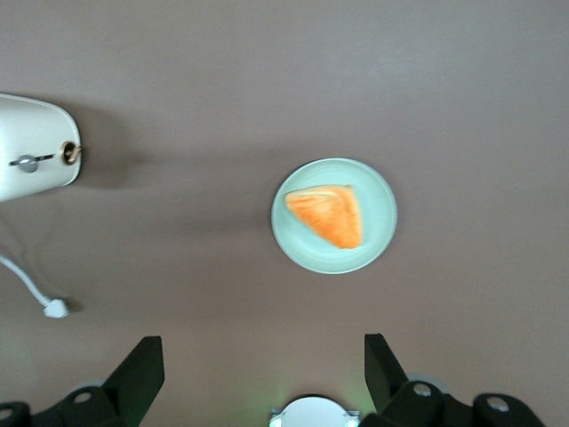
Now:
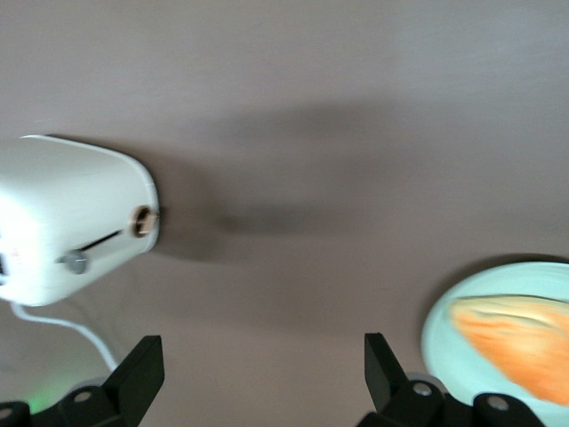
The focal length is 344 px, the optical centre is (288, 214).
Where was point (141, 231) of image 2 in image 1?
[70, 159]
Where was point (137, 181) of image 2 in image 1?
[65, 123]
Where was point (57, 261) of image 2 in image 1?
[11, 163]
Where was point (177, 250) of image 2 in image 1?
[97, 181]
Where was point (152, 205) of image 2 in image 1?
[77, 142]
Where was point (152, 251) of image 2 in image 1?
[74, 184]
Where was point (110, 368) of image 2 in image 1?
[33, 301]
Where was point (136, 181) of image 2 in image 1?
[64, 123]
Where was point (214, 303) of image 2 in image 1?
[128, 222]
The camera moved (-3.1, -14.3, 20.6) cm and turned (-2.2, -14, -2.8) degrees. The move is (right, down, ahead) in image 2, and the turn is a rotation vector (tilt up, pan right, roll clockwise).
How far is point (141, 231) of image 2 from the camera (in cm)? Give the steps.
Match in image 1: (70, 159)
Lens distortion: small
With the camera's turn undone = (70, 159) rotated by (2.2, 14, 2.8) degrees = (176, 145)
Disparity in y = 145 − 231 = -86 px
Pixels from centre = 145 − 214 = -69 px
Depth = (focal length × move down − pixels from centre × move ahead) ÷ disparity = (344 × (-14.3) − (-69) × 20.6) ÷ (-86) = (-4919.2 − (-1421.4)) ÷ (-86) = -3497.8 ÷ (-86) = 40.7 cm
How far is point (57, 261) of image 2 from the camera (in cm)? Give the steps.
Match in image 1: (11, 163)
Lens distortion: small
With the camera's turn undone = (11, 163) rotated by (2.2, 14, 2.8) degrees = (130, 148)
Disparity in y = 148 − 261 = -113 px
Pixels from centre = 148 − 214 = -66 px
Depth = (focal length × move down − pixels from centre × move ahead) ÷ disparity = (344 × (-14.3) − (-66) × 20.6) ÷ (-113) = (-4919.2 − (-1359.6)) ÷ (-113) = -3559.6 ÷ (-113) = 31.5 cm
